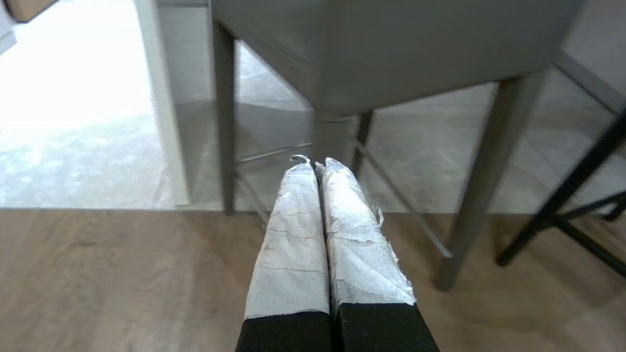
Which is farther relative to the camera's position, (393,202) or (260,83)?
(260,83)

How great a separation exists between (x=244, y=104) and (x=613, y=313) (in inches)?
49.24

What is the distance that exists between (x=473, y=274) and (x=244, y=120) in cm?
89.1

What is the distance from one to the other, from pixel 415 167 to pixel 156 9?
86.9cm

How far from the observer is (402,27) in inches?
17.03

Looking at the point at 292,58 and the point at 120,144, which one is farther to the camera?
the point at 120,144

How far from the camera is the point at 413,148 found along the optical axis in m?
1.377

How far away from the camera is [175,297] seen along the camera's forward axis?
0.861m

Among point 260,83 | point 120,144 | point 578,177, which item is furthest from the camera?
point 260,83

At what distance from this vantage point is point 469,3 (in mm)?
455

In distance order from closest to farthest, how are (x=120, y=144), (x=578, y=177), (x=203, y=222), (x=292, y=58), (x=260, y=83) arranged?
(x=292, y=58), (x=578, y=177), (x=203, y=222), (x=120, y=144), (x=260, y=83)

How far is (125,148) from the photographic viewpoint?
49.72 inches

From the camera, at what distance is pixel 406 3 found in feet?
1.365

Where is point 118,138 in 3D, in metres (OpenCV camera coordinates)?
(-0.647, -0.124, 1.302)

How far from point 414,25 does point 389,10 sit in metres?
0.042

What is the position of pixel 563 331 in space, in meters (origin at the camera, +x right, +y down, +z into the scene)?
(0.536, 0.335, 0.890)

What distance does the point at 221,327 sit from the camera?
2.681ft

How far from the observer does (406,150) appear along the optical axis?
1368 mm

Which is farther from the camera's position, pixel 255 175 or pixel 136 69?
pixel 136 69

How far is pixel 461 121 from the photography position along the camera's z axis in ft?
4.984

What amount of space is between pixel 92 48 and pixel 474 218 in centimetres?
183.1

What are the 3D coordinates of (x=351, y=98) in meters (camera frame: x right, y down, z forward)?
(0.042, -0.086, 0.462)

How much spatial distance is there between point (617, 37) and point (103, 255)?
1.881 m
